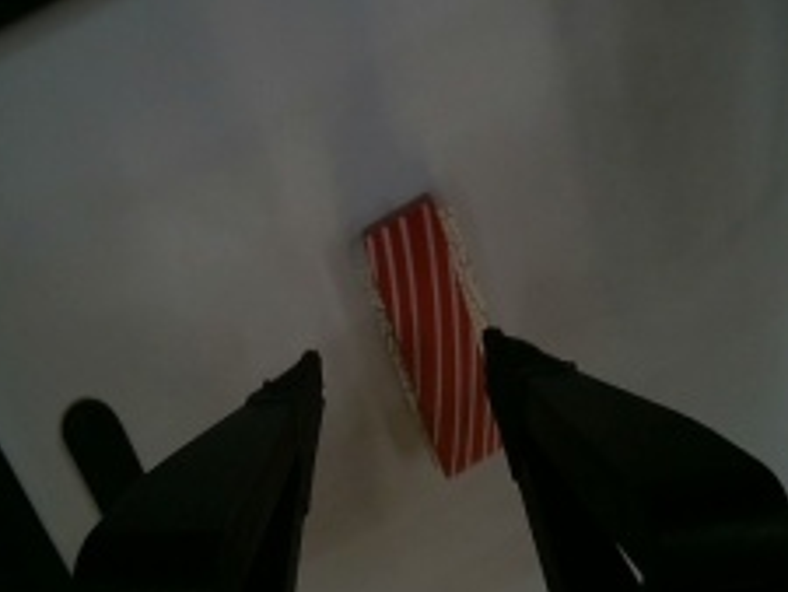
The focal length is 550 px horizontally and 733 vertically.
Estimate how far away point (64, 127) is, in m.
0.192
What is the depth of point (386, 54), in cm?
19.8
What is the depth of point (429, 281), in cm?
19.9
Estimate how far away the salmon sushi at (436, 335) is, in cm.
20.0
